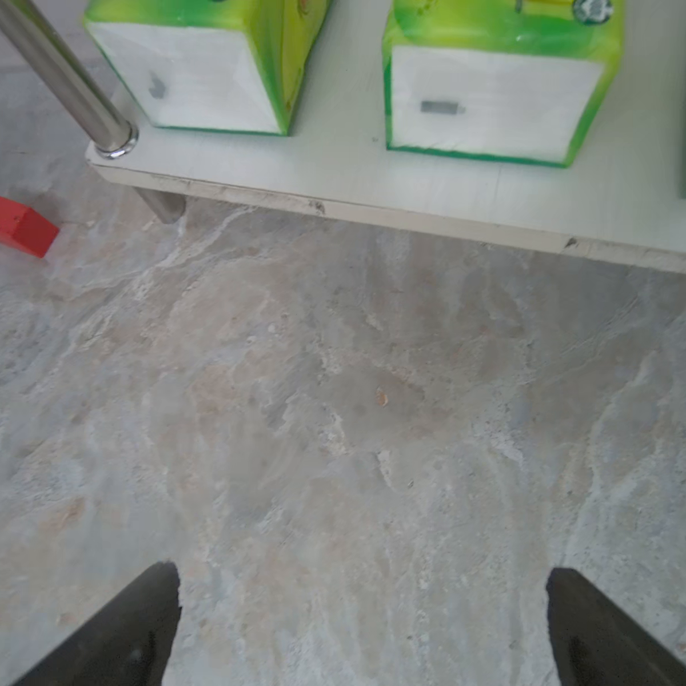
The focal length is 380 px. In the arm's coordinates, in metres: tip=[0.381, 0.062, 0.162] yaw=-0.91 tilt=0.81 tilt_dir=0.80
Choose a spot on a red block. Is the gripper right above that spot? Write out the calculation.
Red block: at (1, 218)
Spot straight below the gripper: (396, 539)
Error right in the picture ≈ -0.309 m
Error up in the picture ≈ 0.221 m
Picture right, in the arm's axes = (cos(yaw), sin(yaw)) = (cos(-0.91), sin(-0.91)) = (0.614, -0.790)
Picture up, in the arm's axes = (-sin(yaw), cos(yaw)) = (0.790, 0.614)
Move = error right × picture right + error up × picture up = -0.309 × (0.614, -0.790) + 0.221 × (0.790, 0.614) = (-0.015, 0.380) m
Target = tip + move = (0.381, 0.062) + (-0.015, 0.380) = (0.366, 0.442) m
Distance to move = √((-0.015)² + 0.380²) = 0.380 m
Lined up (within 0.02 m)? 0.380 ≥ 0.02, so no
